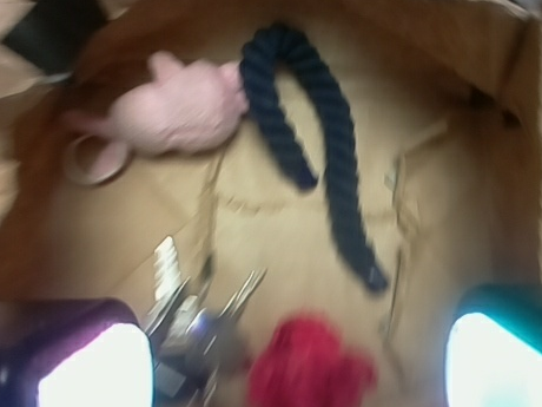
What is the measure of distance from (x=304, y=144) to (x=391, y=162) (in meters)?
0.051

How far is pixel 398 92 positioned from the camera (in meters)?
0.219

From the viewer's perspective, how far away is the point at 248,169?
0.227m

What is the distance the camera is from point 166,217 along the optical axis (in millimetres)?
222

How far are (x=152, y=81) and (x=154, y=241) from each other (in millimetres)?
89

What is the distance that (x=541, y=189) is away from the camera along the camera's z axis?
0.112m

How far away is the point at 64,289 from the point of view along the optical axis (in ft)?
0.692

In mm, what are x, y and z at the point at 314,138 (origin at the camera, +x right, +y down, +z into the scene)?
(25, -38, 227)

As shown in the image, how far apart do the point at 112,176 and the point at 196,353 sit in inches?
4.31

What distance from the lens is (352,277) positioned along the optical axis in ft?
0.693

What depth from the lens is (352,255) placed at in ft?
0.693

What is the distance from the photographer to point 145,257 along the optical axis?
0.714ft

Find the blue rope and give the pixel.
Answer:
(339, 149)

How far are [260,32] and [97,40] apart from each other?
3.48 inches

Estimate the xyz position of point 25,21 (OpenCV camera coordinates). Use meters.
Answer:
(-0.093, -0.068, 0.139)
